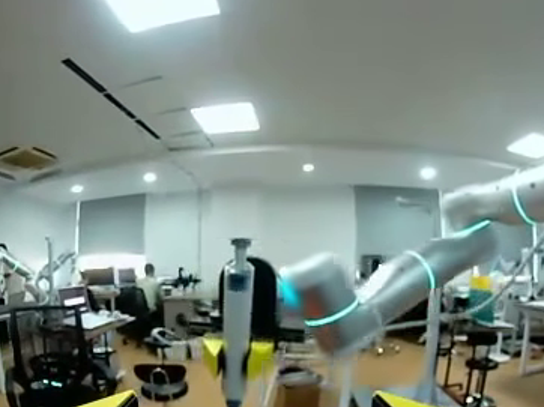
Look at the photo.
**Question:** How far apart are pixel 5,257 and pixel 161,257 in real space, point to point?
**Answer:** 3.41 meters

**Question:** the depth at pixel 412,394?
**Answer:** 2.02 meters

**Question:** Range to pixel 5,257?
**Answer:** 1.92 meters

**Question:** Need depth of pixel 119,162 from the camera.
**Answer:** 3.90 meters

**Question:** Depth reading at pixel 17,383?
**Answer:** 1.04 meters

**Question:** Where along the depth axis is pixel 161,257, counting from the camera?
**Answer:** 5.27 meters

